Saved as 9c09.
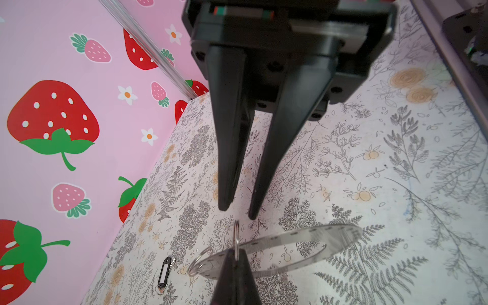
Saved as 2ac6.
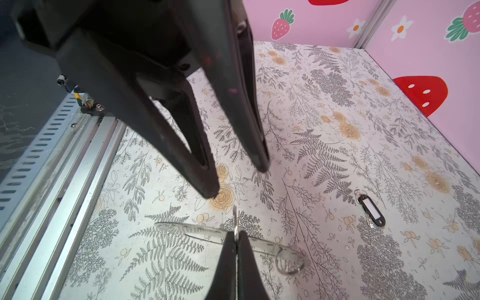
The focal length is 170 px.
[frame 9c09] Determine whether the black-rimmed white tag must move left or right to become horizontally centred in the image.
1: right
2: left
1

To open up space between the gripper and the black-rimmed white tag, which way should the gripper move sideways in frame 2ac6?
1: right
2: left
2

